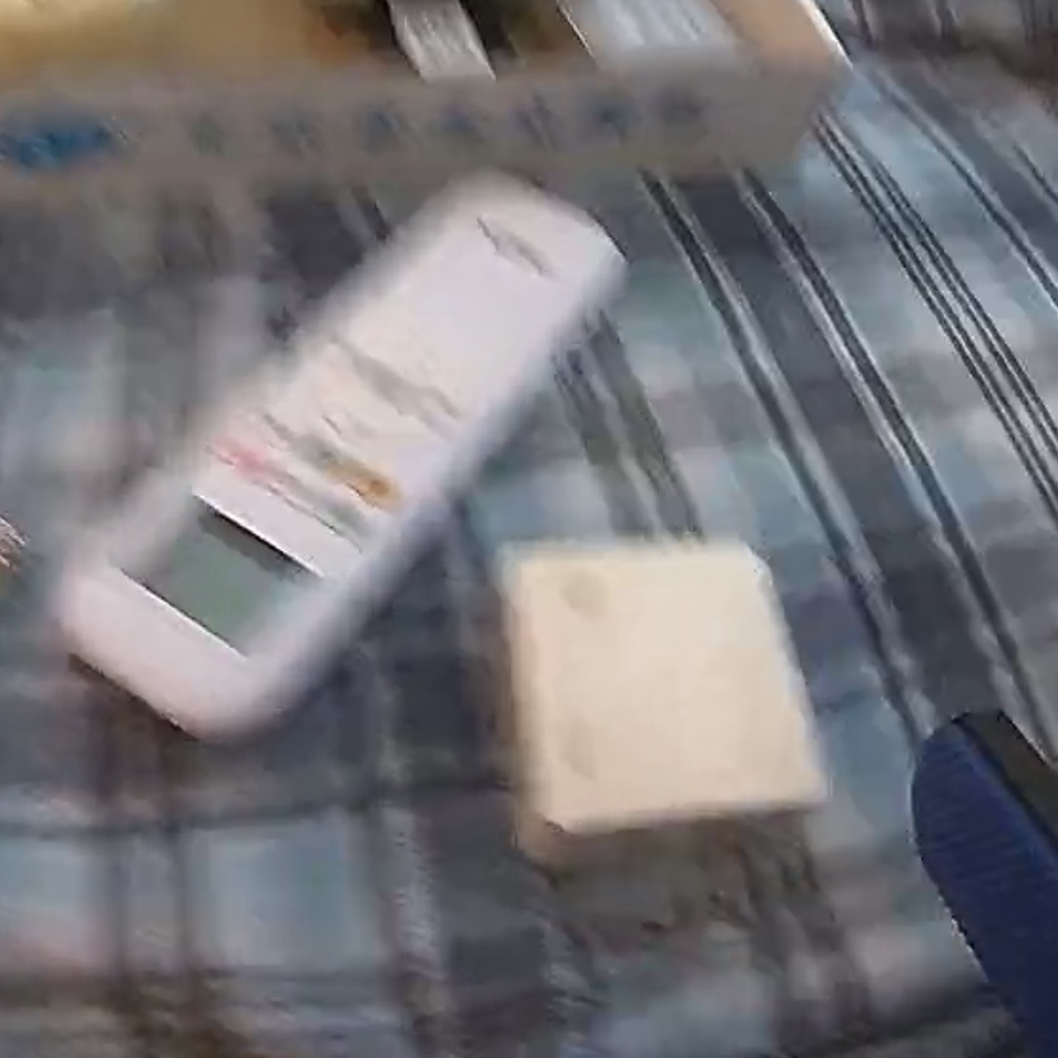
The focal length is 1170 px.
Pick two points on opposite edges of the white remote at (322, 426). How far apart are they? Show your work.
Actual span ≈ 4.4 cm
Edges: (264, 367), (430, 534)
Span in pixels = √((430 − 264)² + (534 − 367)²) = 235 px
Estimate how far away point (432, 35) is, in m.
0.288
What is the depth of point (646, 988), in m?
0.160
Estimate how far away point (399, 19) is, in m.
0.291
